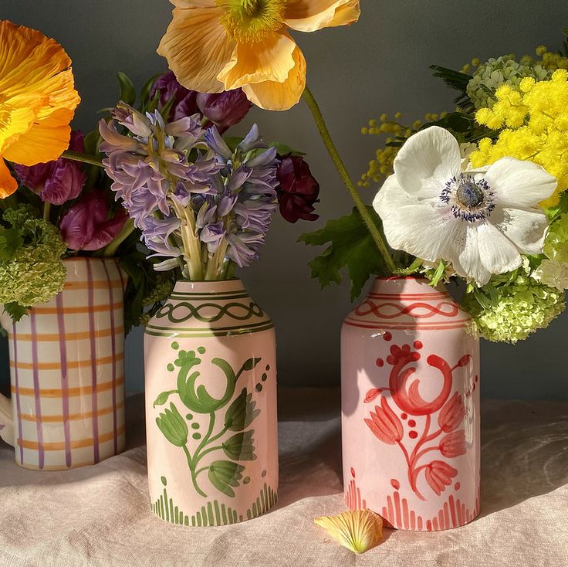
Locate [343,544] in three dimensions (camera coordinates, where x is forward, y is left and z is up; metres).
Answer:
(0.55, -0.05, -0.22)

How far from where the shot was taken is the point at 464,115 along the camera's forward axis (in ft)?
2.19

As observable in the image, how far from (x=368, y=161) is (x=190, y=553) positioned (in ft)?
1.95

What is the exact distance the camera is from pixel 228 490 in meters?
0.59

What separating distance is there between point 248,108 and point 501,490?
18.8 inches

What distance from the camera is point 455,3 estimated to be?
89 centimetres

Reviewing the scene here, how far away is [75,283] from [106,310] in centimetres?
5

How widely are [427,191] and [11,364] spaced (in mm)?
530

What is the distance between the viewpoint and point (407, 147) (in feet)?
1.58

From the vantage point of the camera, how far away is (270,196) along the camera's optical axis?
2.00ft

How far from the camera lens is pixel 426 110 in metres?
0.91

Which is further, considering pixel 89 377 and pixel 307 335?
pixel 307 335

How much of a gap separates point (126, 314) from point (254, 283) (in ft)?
0.73

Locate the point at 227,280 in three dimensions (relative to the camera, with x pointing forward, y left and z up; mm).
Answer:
(614, 55, 3)

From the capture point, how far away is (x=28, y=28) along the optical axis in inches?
22.5

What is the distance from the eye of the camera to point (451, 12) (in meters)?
0.89

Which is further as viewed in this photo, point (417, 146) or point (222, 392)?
point (222, 392)

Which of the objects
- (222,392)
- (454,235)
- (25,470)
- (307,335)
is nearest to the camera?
(454,235)

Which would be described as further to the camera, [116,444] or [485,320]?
[116,444]

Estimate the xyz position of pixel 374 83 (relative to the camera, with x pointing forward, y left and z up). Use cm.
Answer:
(92, -13, 29)

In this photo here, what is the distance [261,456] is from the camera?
604 mm

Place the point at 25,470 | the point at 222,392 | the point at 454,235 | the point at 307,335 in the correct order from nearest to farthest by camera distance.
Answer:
1. the point at 454,235
2. the point at 222,392
3. the point at 25,470
4. the point at 307,335

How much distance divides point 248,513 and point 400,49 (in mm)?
663
